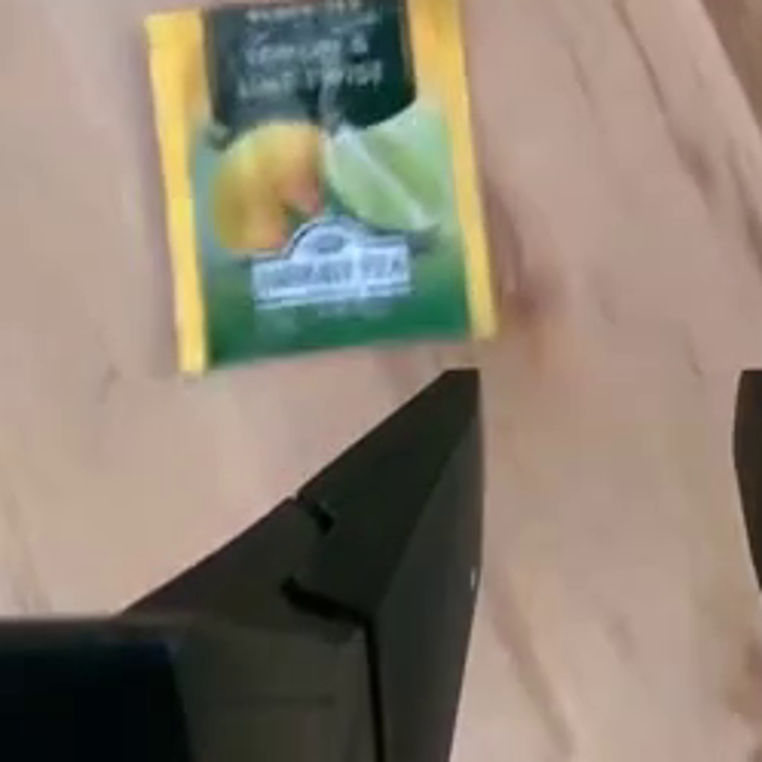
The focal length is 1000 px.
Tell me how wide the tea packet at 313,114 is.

6.4 centimeters

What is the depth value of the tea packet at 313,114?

20.9 centimeters

